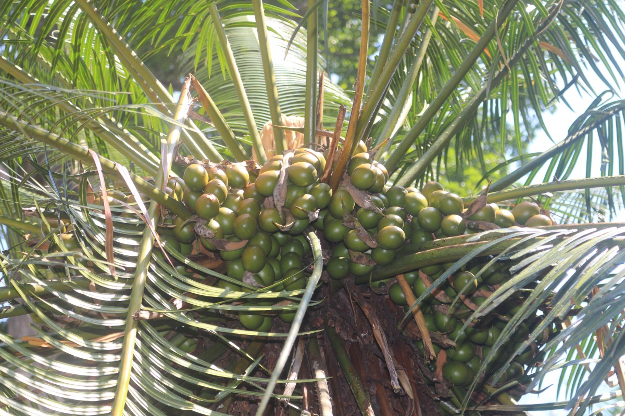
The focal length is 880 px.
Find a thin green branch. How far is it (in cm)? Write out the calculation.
Location: (238, 85)
Edge pixels: (211, 3), (263, 163)
Size in the image = sqrt((263 - 211)**2 + (163 - 3)**2) = 168 px
True size ~ 36.3 cm
Depth = focal length * true size / size in the image = 880 * 36.3 / 168 = 190.1 cm
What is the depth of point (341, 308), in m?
1.583
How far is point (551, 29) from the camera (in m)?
1.877
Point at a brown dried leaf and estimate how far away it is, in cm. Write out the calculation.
Location: (282, 184)
Edge pixels: (280, 216), (287, 152)
Size in the image = sqrt((287 - 280)**2 + (216 - 152)**2) = 64 px
True size ~ 10.8 cm
Depth = focal length * true size / size in the image = 880 * 10.8 / 64 = 148.5 cm
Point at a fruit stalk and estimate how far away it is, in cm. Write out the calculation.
Location: (416, 315)
Edge pixels: (400, 274), (434, 357)
Size in the image = sqrt((434 - 400)**2 + (357 - 274)**2) = 90 px
True size ~ 15.6 cm
Depth = focal length * true size / size in the image = 880 * 15.6 / 90 = 152.5 cm
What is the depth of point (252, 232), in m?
1.480
